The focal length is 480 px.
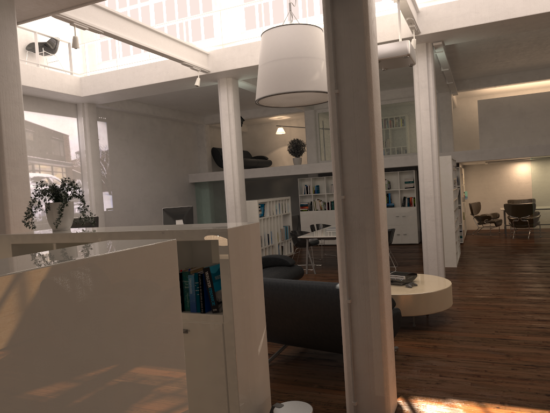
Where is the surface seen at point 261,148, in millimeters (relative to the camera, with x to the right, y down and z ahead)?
(-634, -2780, 22932)

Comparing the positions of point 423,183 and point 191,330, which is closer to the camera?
point 191,330

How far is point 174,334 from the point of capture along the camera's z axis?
283cm

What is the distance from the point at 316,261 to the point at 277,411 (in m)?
10.3

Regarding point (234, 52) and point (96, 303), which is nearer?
point (96, 303)

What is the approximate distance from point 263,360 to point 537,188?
13.4 meters

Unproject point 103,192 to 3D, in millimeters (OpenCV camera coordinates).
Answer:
(-5282, -423, 14707)

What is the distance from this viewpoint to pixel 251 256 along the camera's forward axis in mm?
3799

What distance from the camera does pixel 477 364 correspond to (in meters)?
5.51

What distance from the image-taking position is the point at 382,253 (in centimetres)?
428

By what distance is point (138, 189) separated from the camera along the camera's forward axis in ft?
53.1

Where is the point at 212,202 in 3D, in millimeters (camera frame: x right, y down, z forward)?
(-2503, -161, 19055)

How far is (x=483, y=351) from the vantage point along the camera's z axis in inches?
233

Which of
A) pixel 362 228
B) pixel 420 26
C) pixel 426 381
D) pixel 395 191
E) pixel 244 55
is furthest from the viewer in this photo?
pixel 395 191

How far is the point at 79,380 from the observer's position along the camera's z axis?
2168 millimetres

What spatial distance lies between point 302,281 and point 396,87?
1242cm

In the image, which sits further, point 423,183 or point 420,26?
point 423,183

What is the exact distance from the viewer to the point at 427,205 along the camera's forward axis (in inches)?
397

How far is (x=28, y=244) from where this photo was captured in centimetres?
455

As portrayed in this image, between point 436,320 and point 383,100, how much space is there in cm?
1087

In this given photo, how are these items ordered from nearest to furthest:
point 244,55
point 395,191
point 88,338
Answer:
point 88,338 → point 244,55 → point 395,191

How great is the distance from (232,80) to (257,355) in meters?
9.19

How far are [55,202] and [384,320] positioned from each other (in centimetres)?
319
